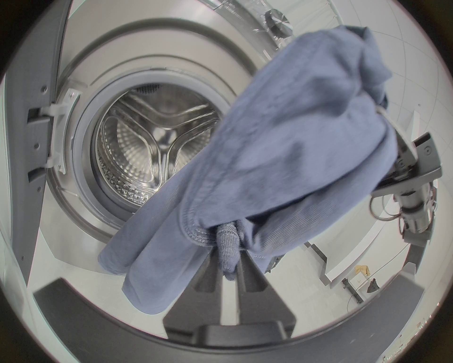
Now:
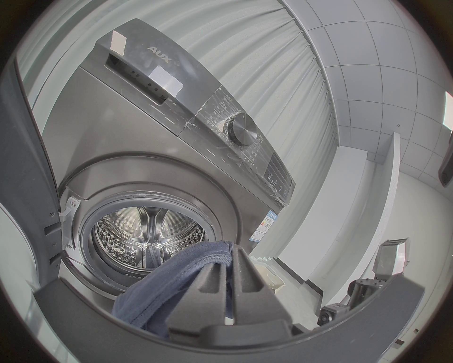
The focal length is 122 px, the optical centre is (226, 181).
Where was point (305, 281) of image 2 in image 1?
[311, 245]
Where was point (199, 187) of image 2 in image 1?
[232, 70]
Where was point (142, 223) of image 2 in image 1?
[153, 164]
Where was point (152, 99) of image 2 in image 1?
out of view
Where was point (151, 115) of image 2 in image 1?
out of view
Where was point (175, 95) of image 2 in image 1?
out of view
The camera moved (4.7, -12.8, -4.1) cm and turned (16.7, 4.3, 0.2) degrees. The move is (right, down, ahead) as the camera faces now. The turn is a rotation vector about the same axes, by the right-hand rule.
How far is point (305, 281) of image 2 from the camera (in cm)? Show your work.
Same point in image 1: (311, 245)
Lens distortion: too large to triangulate
Estimated depth ≈ 154.6 cm
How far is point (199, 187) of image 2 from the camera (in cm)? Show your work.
Same point in image 1: (232, 70)
Lens distortion: too large to triangulate
Estimated depth ≈ 22.7 cm
